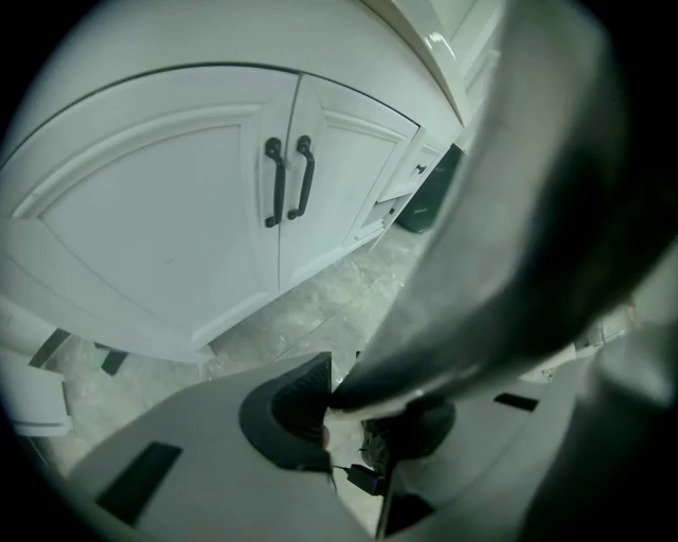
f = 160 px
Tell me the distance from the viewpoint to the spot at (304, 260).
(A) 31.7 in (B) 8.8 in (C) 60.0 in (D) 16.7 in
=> (D)
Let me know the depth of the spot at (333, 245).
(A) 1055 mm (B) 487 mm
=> (B)
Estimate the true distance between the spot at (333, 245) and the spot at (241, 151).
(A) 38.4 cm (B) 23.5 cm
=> (A)
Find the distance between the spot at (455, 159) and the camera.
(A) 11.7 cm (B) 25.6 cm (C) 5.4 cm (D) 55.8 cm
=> (D)
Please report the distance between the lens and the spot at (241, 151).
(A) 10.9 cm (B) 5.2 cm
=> (A)
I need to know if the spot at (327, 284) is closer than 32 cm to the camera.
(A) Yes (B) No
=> (B)
